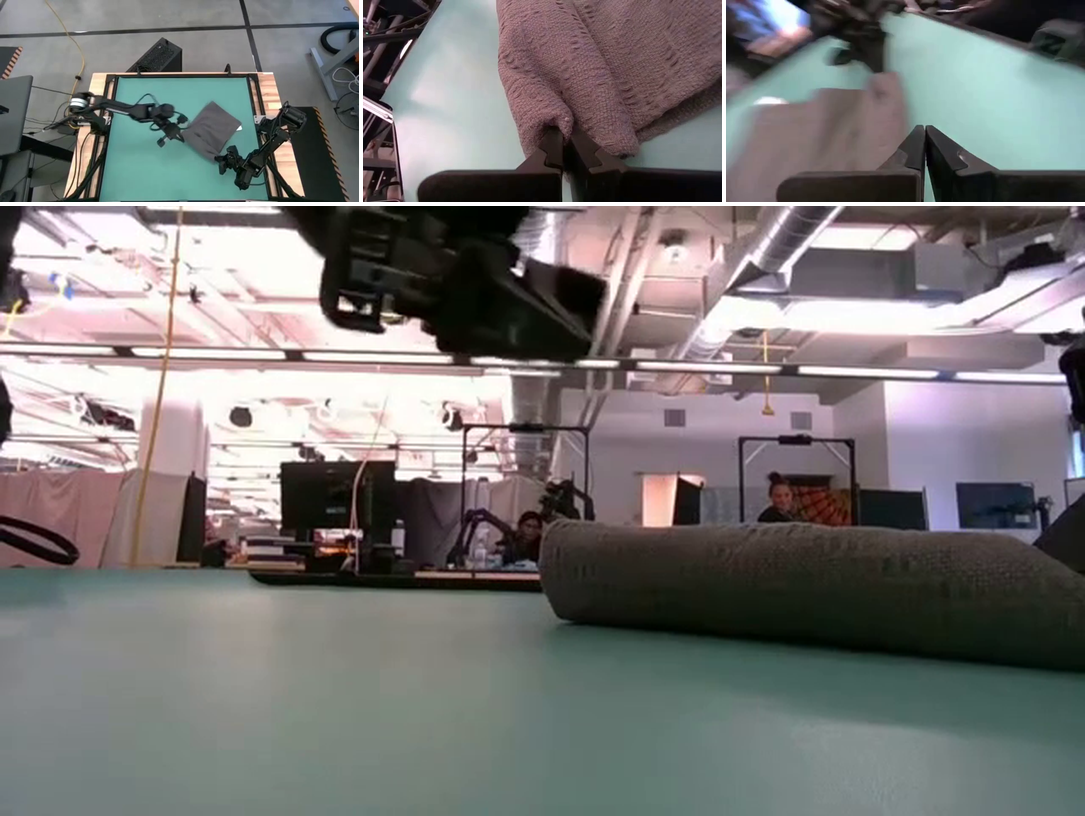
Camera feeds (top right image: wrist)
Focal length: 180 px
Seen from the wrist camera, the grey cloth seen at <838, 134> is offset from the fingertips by 11.3 cm left.
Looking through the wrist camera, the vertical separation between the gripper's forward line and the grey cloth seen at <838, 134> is 8.3 cm down.
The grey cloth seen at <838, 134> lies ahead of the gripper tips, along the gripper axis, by 14.1 cm.
